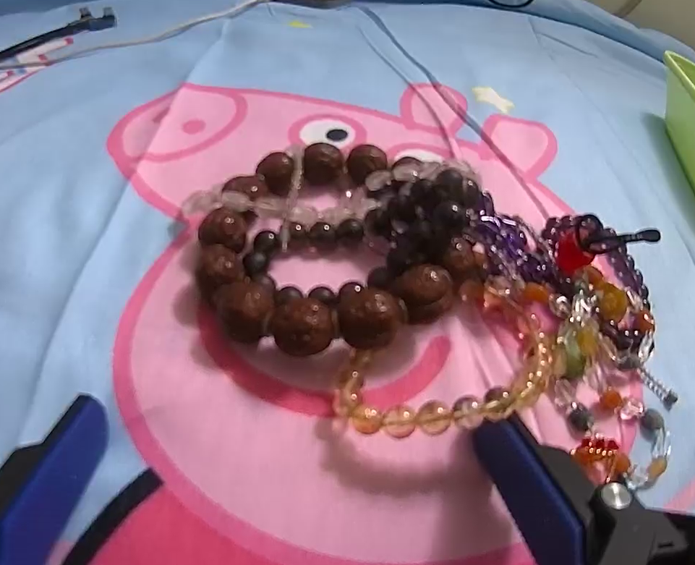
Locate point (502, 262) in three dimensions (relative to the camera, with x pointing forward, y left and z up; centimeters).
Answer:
(13.1, -4.8, 0.6)

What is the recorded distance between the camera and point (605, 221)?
17.6cm

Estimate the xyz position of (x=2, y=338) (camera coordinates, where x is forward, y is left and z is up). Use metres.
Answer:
(0.111, 0.110, -0.018)

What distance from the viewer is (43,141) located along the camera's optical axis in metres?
0.176

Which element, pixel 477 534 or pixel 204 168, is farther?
pixel 204 168

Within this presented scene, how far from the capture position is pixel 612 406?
11.7 cm

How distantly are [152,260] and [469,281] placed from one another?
10.3 centimetres

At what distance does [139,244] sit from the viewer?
142 millimetres

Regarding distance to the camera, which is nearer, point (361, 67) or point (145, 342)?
point (145, 342)

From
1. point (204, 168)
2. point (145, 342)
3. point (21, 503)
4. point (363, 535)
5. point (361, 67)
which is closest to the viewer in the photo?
point (21, 503)

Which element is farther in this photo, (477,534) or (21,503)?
(477,534)

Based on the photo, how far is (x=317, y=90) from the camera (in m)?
0.217

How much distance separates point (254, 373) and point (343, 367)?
0.081 ft

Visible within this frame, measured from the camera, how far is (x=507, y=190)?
180 mm

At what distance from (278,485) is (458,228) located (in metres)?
0.084

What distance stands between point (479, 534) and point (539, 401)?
43mm

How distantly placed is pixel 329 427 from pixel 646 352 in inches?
4.32

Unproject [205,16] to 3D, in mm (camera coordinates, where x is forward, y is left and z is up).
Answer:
(282, 101, 203)

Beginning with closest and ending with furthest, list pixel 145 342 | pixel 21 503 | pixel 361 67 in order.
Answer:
pixel 21 503
pixel 145 342
pixel 361 67

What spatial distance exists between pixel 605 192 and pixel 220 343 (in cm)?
18.8

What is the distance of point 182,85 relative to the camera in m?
0.211

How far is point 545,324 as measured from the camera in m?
0.138

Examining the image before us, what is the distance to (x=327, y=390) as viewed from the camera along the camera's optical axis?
118 millimetres
